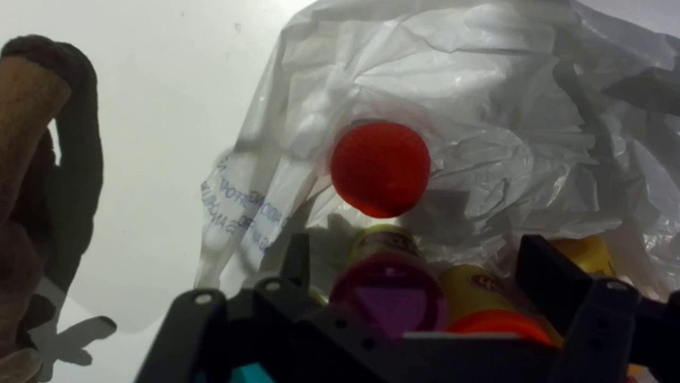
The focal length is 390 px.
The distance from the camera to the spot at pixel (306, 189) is 17.7 centimeters.
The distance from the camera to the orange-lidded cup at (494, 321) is 16.5 centimeters.
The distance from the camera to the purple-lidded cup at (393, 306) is 15.9 centimeters.
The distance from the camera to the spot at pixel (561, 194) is 19.0 centimeters.
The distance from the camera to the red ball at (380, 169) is 16.4 centimeters.
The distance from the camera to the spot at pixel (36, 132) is 17.7 centimeters.
